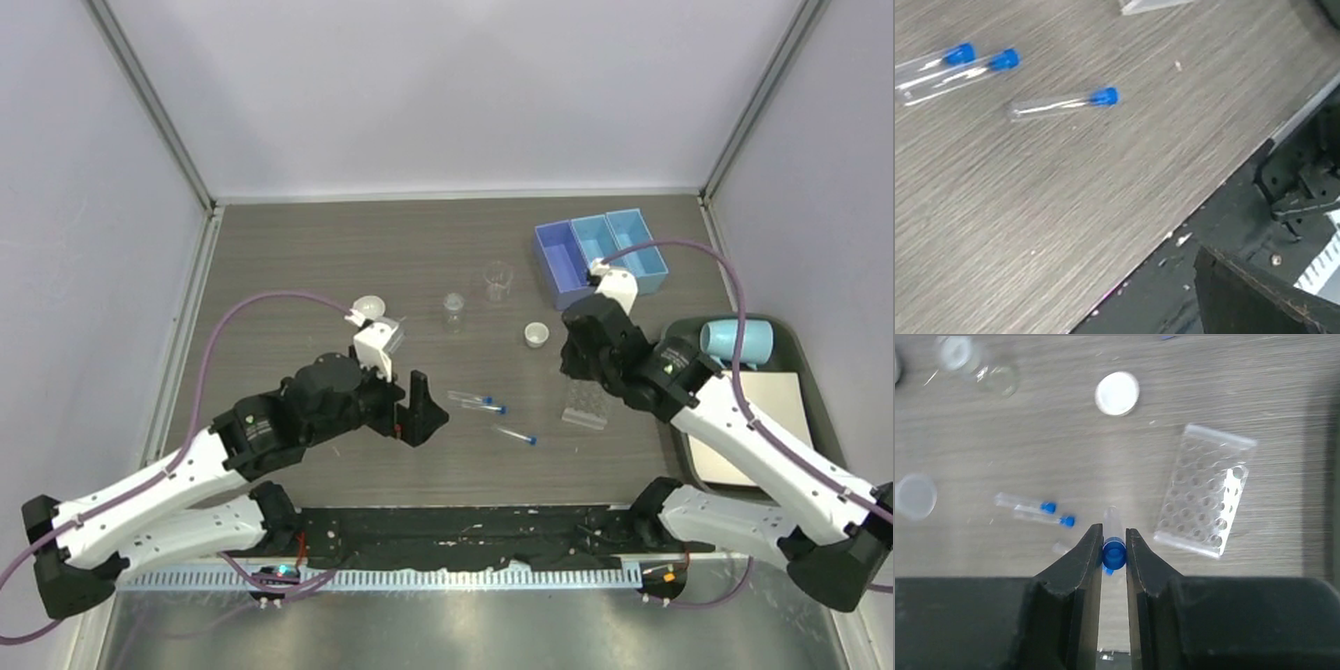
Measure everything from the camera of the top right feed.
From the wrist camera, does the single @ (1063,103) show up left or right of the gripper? right
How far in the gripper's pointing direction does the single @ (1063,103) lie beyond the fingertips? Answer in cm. 21.2 cm
